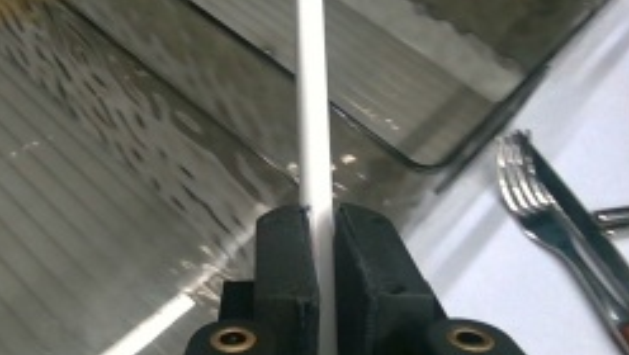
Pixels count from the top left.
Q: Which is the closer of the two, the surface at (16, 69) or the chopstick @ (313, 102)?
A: the chopstick @ (313, 102)
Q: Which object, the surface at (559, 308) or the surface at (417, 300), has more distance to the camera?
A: the surface at (559, 308)
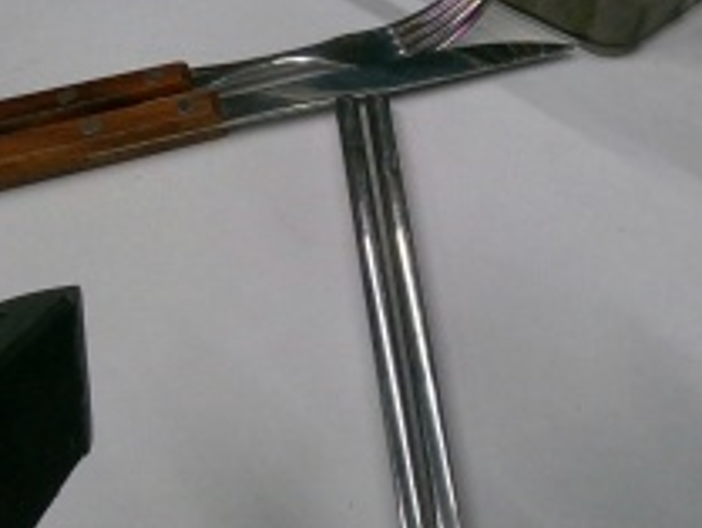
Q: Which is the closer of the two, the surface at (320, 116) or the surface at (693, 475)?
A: the surface at (693, 475)
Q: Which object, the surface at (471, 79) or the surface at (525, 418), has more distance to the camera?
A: the surface at (471, 79)
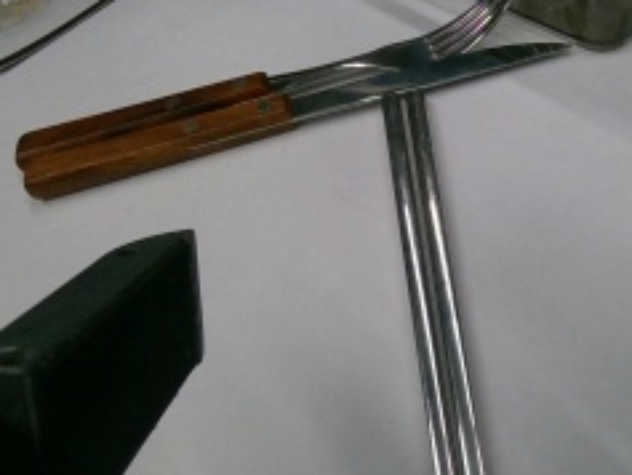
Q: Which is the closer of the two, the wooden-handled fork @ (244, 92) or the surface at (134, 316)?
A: the surface at (134, 316)
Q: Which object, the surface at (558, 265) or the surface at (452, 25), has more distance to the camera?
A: the surface at (452, 25)
